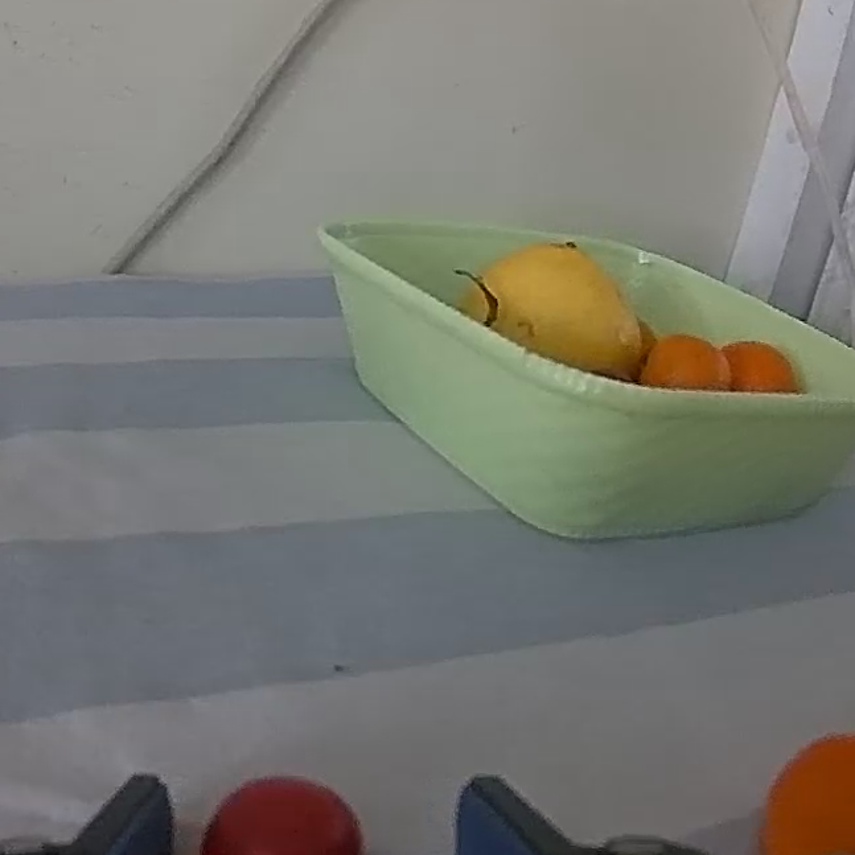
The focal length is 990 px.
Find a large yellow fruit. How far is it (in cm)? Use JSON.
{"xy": [551, 299], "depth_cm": 30.8}
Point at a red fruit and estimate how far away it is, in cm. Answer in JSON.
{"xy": [279, 842], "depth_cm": 14.5}
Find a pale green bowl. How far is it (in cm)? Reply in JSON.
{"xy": [580, 455], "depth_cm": 25.0}
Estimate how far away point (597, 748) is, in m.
0.203
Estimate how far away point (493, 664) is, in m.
0.221
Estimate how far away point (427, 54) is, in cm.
45.7
